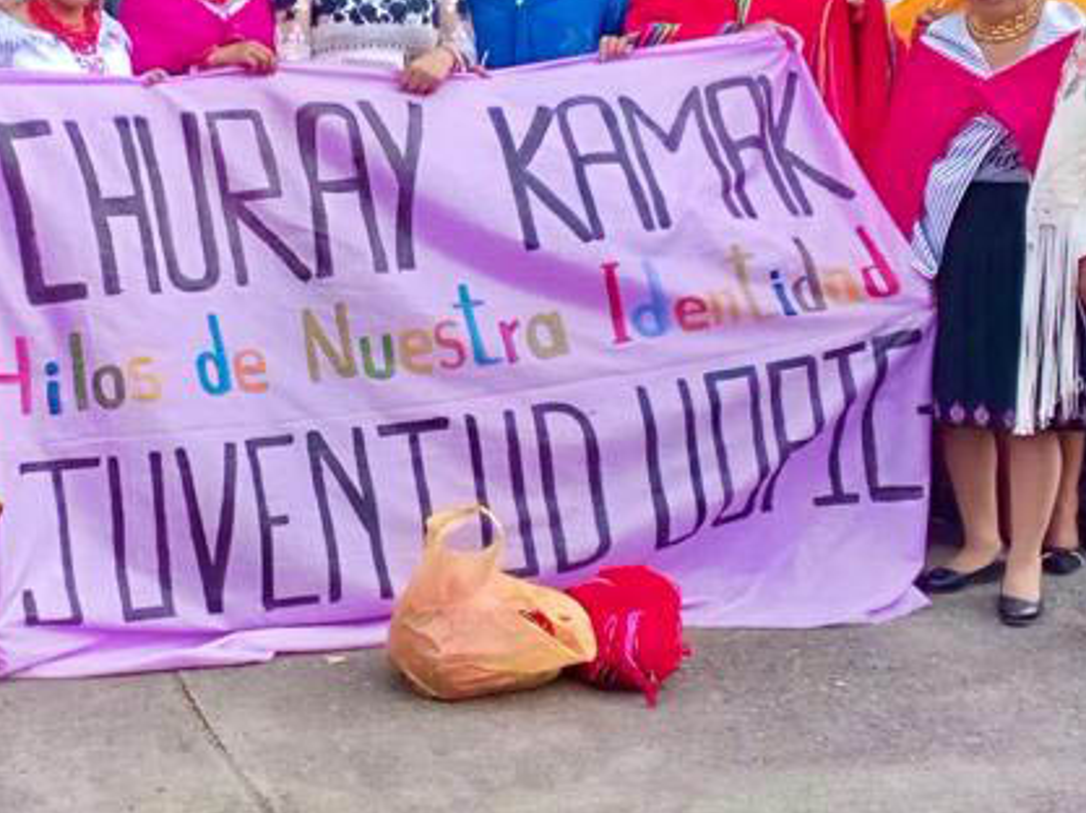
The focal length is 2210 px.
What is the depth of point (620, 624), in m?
4.555
